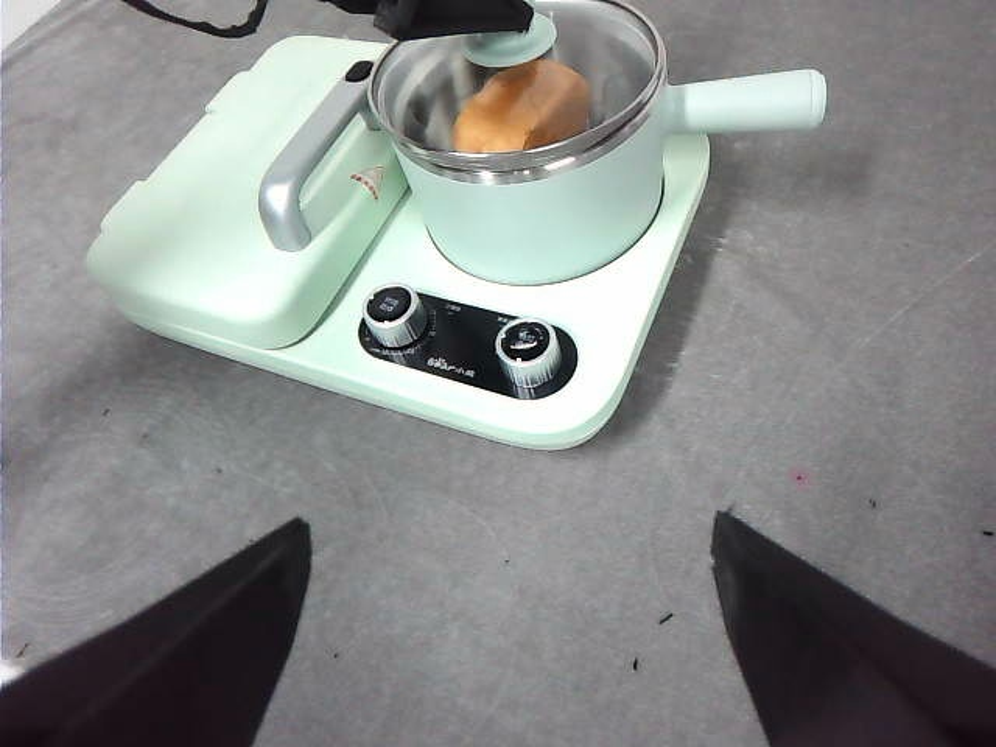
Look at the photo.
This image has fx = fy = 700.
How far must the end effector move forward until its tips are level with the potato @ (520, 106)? Approx. 295 millimeters.
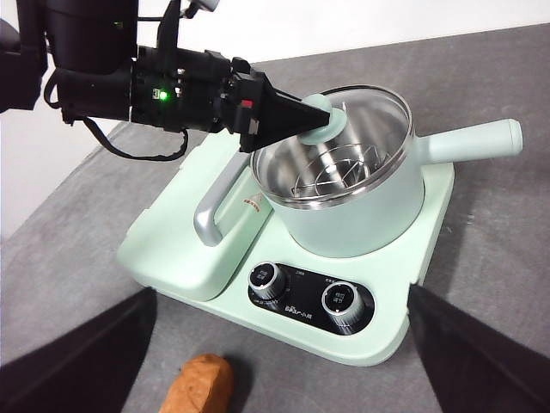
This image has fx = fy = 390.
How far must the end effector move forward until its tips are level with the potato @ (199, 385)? Approx. 175 millimeters.
